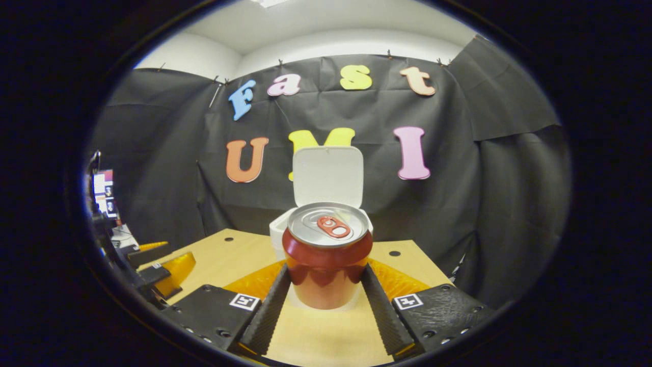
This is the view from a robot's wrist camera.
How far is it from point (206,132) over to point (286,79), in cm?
About 70.4 centimeters.
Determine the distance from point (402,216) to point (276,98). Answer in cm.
About 107.0 centimeters.
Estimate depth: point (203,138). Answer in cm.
About 86.3 centimeters.
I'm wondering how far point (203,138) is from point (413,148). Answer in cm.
About 134.3 centimeters.
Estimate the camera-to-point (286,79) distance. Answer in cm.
About 82.8 centimeters.
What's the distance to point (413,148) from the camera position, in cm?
About 69.5 centimeters.
